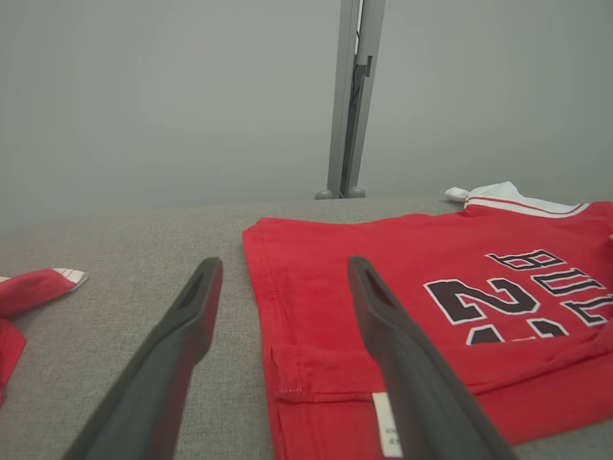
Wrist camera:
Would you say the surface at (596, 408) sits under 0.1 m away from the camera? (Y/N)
N

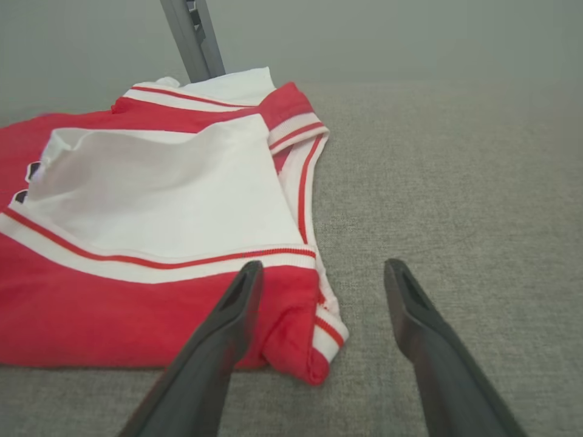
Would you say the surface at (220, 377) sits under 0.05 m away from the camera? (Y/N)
N

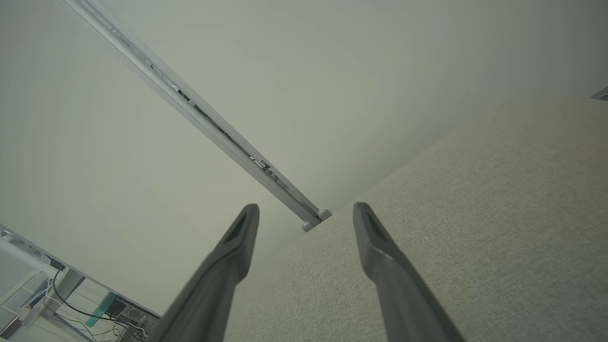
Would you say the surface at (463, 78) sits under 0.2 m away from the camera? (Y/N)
N

